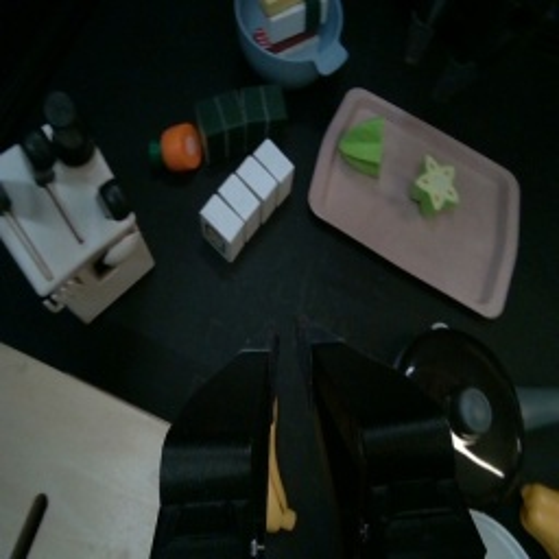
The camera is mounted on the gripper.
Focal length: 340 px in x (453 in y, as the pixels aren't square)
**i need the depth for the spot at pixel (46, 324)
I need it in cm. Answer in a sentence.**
Its depth is about 29.7 cm.

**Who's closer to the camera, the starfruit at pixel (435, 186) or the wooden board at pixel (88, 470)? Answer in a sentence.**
It looks like the wooden board is nearer.

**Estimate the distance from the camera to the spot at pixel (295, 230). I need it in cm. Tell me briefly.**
Somewhere near 34.2 cm.

